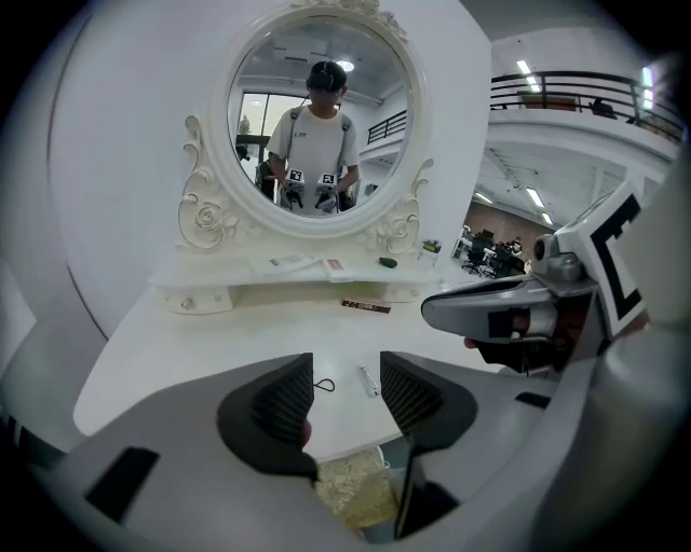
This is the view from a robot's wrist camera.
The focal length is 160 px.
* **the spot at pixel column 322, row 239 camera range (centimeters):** 41.7
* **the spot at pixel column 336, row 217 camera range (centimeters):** 40.9
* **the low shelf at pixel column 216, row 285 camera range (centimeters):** 26.7
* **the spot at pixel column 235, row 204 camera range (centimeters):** 30.9
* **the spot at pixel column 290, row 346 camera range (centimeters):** 28.1
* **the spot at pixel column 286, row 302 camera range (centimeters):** 38.5
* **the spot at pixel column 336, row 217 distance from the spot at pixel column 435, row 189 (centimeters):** 34.2
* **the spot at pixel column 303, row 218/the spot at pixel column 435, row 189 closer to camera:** spot at pixel column 303, row 218
